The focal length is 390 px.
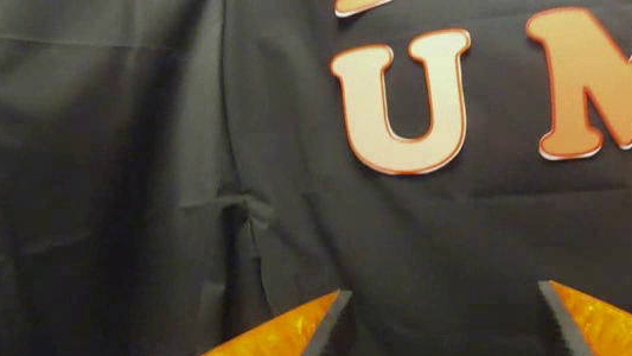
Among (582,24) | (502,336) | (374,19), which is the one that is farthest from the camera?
(374,19)

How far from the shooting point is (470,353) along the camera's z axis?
2.347 feet

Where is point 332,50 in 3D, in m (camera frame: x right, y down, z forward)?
(0.026, -0.332, 0.854)

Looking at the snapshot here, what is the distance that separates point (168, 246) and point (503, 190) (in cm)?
74.6

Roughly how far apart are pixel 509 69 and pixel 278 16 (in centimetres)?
62.5

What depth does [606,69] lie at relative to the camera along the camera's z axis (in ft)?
1.609

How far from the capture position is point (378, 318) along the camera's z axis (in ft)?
2.781

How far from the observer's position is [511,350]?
0.658 meters

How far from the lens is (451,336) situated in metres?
0.740

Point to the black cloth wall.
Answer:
(63, 112)

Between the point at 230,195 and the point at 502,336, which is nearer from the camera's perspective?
the point at 502,336

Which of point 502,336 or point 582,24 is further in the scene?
point 502,336

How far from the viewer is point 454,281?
2.371 feet

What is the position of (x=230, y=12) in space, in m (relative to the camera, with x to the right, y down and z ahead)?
(-0.267, -0.498, 0.971)

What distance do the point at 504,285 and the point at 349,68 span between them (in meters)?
0.610

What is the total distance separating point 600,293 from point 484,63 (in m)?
0.549

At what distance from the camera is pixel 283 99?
948 millimetres

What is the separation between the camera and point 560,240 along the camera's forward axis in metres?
0.585
